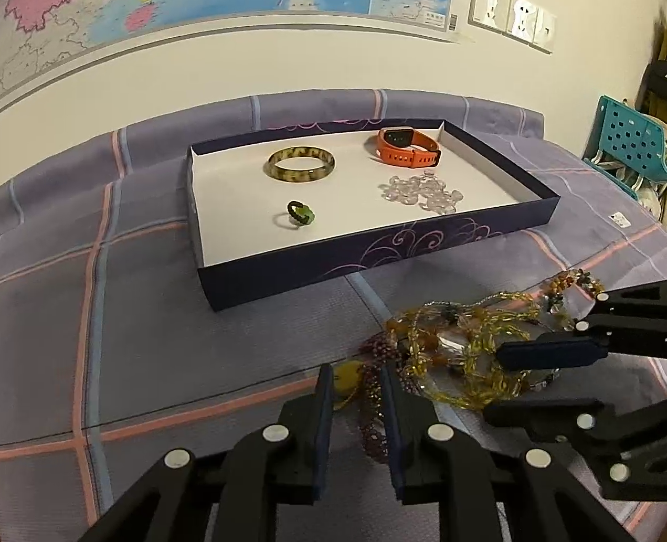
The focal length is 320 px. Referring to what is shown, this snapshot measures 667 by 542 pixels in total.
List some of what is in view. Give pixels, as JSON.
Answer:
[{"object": "checked cloth", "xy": [39, 325]}, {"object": "teal chair", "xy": [632, 141]}]

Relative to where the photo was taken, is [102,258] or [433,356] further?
[102,258]

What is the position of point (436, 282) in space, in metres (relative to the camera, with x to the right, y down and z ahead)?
(0.064, 0.006, 0.193)

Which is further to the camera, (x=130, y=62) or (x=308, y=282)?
(x=130, y=62)

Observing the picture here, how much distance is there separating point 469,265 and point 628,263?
0.686 ft

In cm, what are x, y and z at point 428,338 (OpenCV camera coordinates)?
(4.8, 3.4, 15.7)

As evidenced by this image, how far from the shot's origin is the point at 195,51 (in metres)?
0.285

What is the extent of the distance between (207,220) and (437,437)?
214mm

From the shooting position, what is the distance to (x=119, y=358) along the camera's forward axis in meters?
0.141

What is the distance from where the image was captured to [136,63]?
26.1 cm

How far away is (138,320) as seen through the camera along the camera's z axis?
0.523 ft

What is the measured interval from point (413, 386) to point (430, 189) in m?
0.194

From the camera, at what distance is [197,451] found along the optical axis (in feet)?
0.368

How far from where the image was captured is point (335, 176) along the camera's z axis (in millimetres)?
281

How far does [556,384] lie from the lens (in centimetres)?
13.9

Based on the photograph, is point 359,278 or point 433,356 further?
point 359,278

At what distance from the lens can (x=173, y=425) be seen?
0.119 m

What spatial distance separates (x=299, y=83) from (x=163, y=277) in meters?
0.312
